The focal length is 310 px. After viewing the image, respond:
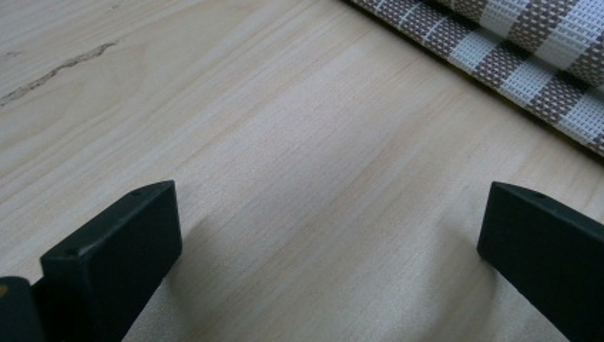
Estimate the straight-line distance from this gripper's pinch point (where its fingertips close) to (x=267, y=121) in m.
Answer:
0.036

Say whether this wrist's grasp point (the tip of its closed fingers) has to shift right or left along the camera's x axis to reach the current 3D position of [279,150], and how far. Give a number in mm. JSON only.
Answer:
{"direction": "left", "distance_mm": 18}

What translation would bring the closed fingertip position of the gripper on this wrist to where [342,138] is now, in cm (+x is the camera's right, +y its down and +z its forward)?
(0.6, -2.0, 0.3)

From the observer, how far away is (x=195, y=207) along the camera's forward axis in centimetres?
10.5

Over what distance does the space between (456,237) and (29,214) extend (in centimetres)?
14.2

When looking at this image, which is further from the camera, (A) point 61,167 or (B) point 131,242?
(A) point 61,167

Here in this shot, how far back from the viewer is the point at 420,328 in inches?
3.51

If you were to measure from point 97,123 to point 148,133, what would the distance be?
0.021 metres

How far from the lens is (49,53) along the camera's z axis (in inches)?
5.31

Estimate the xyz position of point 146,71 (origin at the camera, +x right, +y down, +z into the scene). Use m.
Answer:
(-0.066, -0.042, 0.131)

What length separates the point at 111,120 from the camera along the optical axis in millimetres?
120

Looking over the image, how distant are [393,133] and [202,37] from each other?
0.095m

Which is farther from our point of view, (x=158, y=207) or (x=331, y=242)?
(x=331, y=242)

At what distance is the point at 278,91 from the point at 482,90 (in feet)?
0.277

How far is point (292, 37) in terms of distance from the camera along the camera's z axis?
0.459 ft

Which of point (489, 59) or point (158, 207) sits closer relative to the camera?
point (158, 207)

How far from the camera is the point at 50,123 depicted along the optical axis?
11.9 centimetres

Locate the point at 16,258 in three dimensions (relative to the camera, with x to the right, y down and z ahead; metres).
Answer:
(-0.090, 0.027, 0.097)

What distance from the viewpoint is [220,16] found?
146 mm

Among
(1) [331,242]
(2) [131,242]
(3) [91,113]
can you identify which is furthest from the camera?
(3) [91,113]

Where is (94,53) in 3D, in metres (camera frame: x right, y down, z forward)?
(-0.091, -0.052, 0.135)

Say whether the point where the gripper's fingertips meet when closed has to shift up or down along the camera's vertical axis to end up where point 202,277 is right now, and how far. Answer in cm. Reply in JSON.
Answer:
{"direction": "down", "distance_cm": 2.5}

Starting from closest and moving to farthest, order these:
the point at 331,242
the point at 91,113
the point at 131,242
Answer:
the point at 131,242
the point at 331,242
the point at 91,113

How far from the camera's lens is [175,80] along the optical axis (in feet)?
0.422

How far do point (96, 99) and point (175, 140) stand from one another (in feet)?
0.134

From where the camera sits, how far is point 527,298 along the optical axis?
0.073 meters

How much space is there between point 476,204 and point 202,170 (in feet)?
0.316
